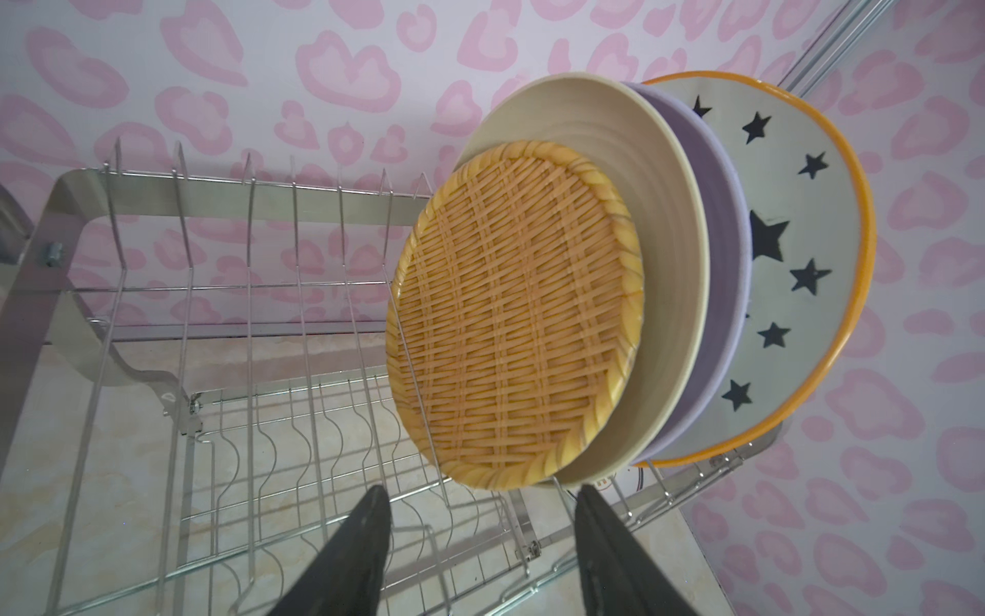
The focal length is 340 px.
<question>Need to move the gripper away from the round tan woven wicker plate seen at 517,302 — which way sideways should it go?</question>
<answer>left</answer>
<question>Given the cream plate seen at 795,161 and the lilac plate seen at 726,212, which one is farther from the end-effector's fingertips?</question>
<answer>cream plate</answer>
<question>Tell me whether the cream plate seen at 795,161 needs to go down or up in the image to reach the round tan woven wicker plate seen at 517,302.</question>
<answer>down</answer>
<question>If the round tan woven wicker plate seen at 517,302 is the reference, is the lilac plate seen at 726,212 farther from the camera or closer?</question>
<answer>closer</answer>
